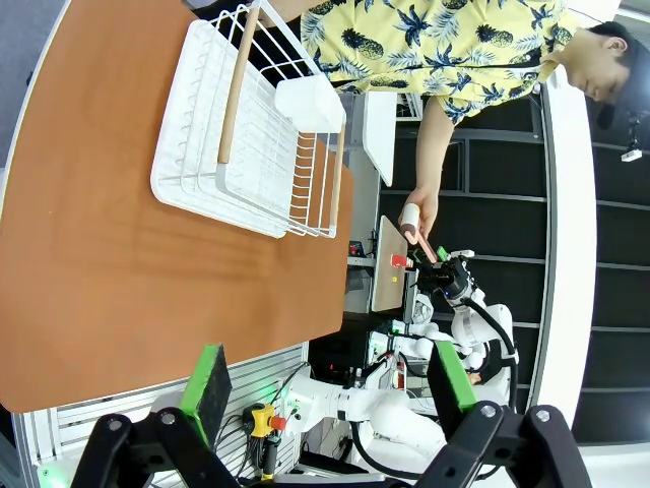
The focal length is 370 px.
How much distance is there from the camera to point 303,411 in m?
0.964

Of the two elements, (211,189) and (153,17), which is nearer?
(153,17)

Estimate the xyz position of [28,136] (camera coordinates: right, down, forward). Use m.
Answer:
(-0.302, -0.115, 0.276)

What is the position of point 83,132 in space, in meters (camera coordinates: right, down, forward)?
(-0.277, -0.134, 0.345)

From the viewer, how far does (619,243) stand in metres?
2.666

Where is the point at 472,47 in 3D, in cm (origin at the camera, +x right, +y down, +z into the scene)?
(33.2, -45.3, 69.4)

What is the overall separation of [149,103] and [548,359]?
3.458m

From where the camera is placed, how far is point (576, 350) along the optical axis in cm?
269.9

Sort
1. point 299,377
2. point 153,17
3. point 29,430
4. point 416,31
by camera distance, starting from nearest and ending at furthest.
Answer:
point 29,430 → point 153,17 → point 416,31 → point 299,377

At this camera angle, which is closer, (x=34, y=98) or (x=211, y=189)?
(x=34, y=98)

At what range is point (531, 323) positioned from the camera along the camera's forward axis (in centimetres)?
298.7

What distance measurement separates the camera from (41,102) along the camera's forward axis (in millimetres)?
282

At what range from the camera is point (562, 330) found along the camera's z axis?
276.8 cm

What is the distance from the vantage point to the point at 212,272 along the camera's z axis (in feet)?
2.008

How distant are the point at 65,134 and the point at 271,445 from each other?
2.991 ft

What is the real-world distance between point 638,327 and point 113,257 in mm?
3946

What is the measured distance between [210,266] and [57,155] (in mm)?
331

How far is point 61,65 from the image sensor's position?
0.295 meters

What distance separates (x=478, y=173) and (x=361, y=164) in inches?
50.78

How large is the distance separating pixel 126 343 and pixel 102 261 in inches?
4.57

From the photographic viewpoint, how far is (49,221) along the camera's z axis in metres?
0.315

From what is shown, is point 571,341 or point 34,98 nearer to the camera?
point 34,98

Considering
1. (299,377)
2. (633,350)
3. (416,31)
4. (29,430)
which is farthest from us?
(633,350)
